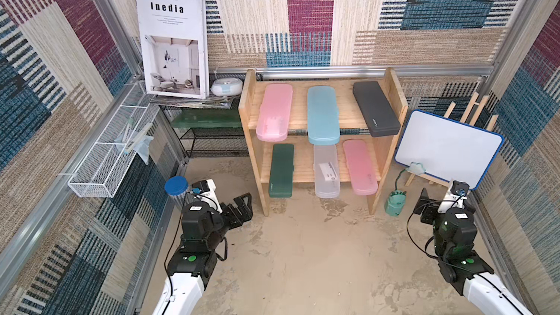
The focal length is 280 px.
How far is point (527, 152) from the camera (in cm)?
84.7
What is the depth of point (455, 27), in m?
0.87
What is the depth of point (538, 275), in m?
0.82
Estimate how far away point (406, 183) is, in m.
1.11
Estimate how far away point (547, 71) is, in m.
0.77
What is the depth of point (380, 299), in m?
0.85
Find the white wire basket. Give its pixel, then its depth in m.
(100, 173), 0.719 m
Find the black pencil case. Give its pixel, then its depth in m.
(380, 119), 0.668 m
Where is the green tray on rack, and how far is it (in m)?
(187, 117), 1.015 m
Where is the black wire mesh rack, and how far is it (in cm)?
(197, 142), 120.0 cm
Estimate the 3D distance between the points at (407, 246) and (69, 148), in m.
1.02
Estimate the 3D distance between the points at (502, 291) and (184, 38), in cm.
97.0
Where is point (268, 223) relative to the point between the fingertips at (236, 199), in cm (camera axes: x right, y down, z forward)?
6.1, 9.9, 21.0
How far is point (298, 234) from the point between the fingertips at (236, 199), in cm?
28.7
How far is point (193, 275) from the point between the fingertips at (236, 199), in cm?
29.3
